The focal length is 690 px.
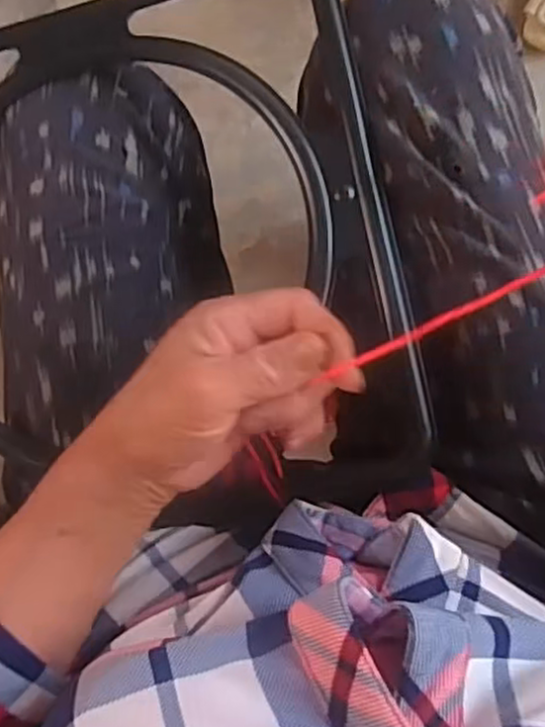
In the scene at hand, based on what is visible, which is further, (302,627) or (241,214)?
(241,214)

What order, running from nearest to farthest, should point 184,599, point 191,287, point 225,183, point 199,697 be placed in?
point 199,697 → point 184,599 → point 191,287 → point 225,183

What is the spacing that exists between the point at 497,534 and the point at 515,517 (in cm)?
1.3

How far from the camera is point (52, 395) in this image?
0.393m

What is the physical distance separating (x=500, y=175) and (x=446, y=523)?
0.186 meters

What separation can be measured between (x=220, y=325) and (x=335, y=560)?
121 mm

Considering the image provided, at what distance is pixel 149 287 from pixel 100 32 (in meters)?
0.160

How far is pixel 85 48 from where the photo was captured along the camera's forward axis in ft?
1.361

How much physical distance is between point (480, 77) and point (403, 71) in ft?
0.135

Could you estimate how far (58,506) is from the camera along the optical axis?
0.320 metres

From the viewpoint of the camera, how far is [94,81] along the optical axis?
424mm

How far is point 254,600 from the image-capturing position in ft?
1.045

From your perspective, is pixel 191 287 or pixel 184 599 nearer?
pixel 184 599

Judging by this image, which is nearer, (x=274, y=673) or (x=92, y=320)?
(x=274, y=673)

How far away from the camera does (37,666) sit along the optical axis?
0.314 meters

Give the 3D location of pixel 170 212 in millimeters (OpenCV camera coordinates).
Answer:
(-66, -97, 436)

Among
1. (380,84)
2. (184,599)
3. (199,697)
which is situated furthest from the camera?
(380,84)

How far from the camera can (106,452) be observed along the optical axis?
1.039 feet

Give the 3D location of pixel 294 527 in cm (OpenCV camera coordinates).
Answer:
(1.0, 8.1, 34.2)

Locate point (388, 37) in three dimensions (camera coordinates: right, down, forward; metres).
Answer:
(0.064, -0.182, 0.388)

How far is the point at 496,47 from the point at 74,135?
0.813 feet

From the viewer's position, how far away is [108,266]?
401mm

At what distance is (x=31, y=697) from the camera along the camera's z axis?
1.030 ft
